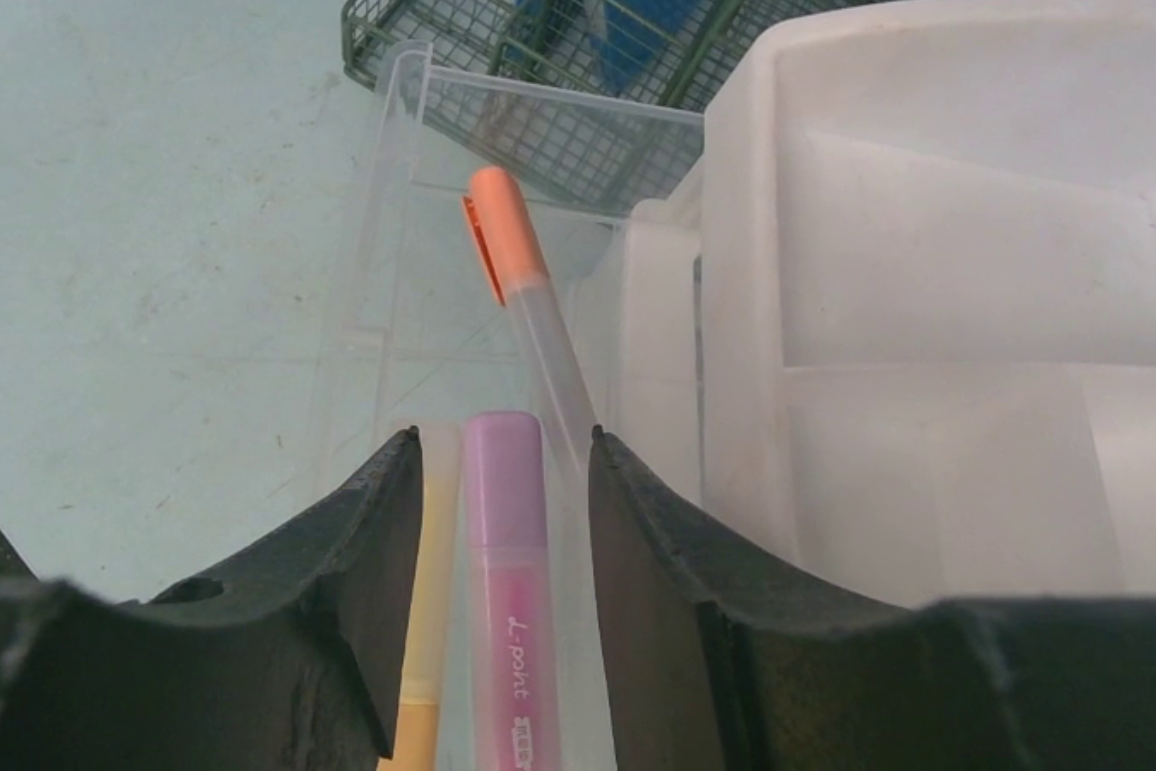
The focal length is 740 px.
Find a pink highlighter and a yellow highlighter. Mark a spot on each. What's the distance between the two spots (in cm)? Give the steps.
Pink highlighter: at (513, 638), depth ≈ 20.0 cm
Yellow highlighter: at (423, 669), depth ≈ 19.5 cm
Gap across the image ≈ 2.5 cm
Depth gap = 20.0 - 19.5 = 0.5 cm
Distance = sqrt(gap across the image^2 + depth gap^2) = sqrt(2.5^2 + 0.5^2) = 2.5 cm
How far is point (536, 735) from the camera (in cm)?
19.4
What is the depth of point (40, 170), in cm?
37.7
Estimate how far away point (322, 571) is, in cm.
7.9
